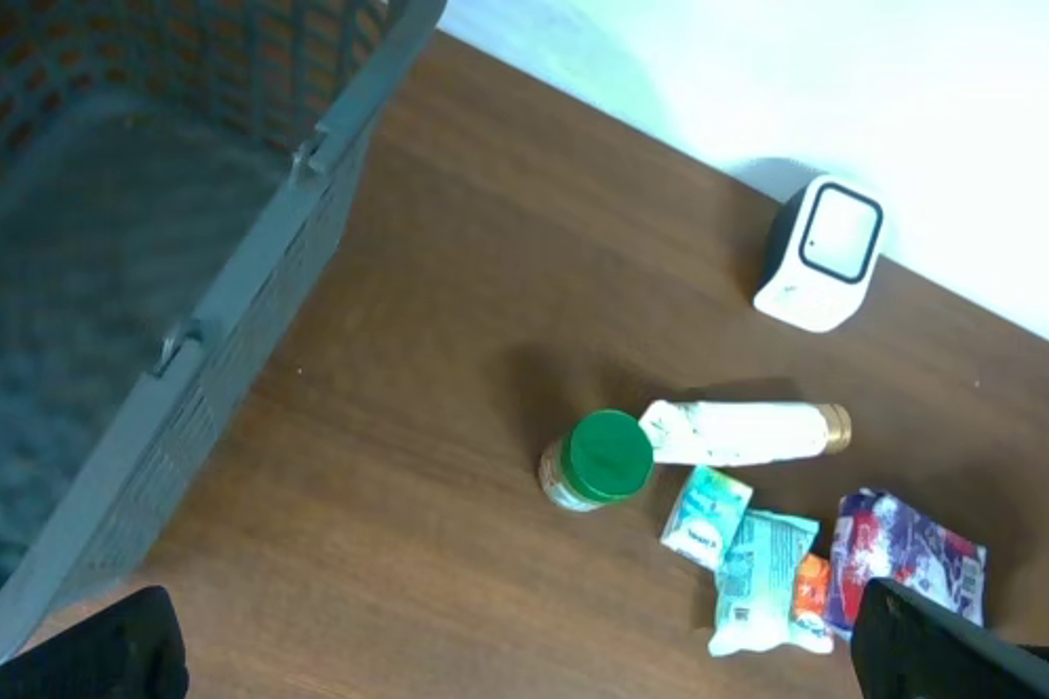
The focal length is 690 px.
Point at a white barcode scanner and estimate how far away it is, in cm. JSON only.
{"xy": [826, 230], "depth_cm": 64.3}
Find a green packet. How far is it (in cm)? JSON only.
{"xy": [715, 495], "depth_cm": 57.8}
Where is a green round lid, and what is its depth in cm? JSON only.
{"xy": [607, 451], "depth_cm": 50.4}
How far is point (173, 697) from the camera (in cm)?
9.7
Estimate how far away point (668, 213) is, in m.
0.698
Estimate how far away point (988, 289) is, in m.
0.752
